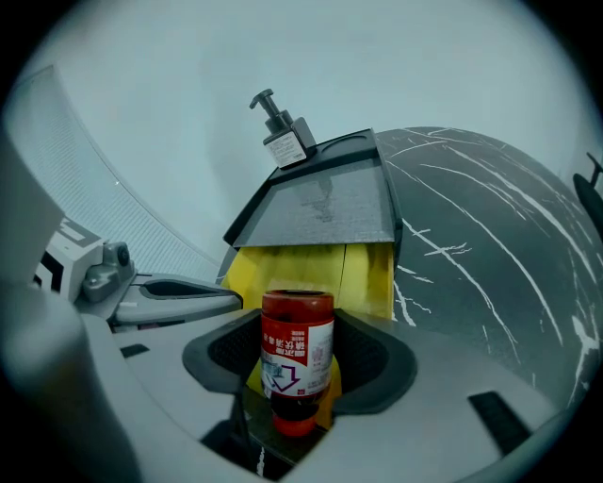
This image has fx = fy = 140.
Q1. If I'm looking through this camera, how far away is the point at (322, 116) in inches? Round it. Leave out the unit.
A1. 16

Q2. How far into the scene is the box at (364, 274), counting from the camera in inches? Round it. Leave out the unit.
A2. 6

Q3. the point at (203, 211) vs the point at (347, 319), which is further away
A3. point at (203, 211)

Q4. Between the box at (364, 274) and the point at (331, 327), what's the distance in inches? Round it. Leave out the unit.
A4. 3

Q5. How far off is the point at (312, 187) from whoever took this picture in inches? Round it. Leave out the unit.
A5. 8

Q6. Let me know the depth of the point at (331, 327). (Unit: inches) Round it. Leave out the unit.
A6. 3

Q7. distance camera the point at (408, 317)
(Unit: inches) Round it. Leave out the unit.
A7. 4

